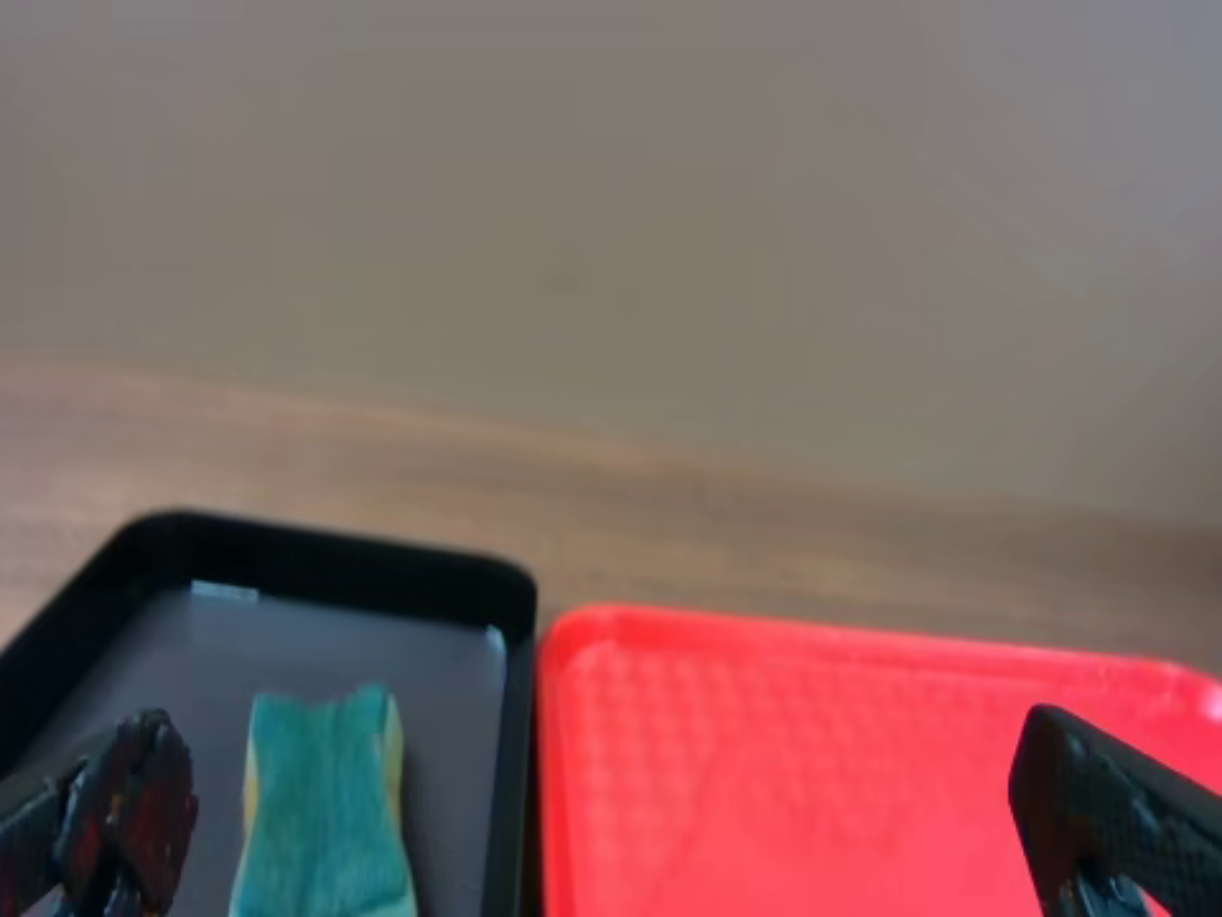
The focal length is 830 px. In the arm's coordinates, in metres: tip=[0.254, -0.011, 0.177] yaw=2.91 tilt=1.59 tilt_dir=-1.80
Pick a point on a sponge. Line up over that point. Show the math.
Sponge: at (327, 862)
Going straight down, the gripper lands: below the image
Error right in the image ≈ -0.052 m
Error up in the image ≈ 0.103 m
Image right, in the arm's axes = (cos(yaw), sin(yaw)) = (cos(2.91), sin(2.91)) = (-0.973, 0.230)
Image up, in the arm's axes = (-sin(yaw), cos(yaw)) = (-0.230, -0.973)
Move = error right × image right + error up × image up = -0.052 × (-0.973, 0.230) + 0.103 × (-0.230, -0.973) = (0.027, -0.112) m
Goal = tip + move = (0.254, -0.011) + (0.027, -0.112) = (0.281, -0.123) m
Length of the move = √(0.027² + (-0.112)²) = 0.115 m
Lined up before moving (within 0.02 m)? 0.115 ≥ 0.02, so no
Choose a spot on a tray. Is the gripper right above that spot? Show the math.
Tray: at (220, 610)
Going straight down, the gripper lands: below the image
Error right in the image ≈ -0.143 m
Error up in the image ≈ 0.247 m
Image right, in the arm's axes = (cos(yaw), sin(yaw)) = (cos(2.91), sin(2.91)) = (-0.973, 0.230)
Image up, in the arm's axes = (-sin(yaw), cos(yaw)) = (-0.230, -0.973)
Move = error right × image right + error up × image up = -0.143 × (-0.973, 0.230) + 0.247 × (-0.230, -0.973) = (0.082, -0.273) m
Goal = tip + move = (0.254, -0.011) + (0.082, -0.273) = (0.336, -0.284) m
Length of the move = √(0.082² + (-0.273)²) = 0.285 m
Lined up (within 0.02 m)? 0.285 ≥ 0.02, so no
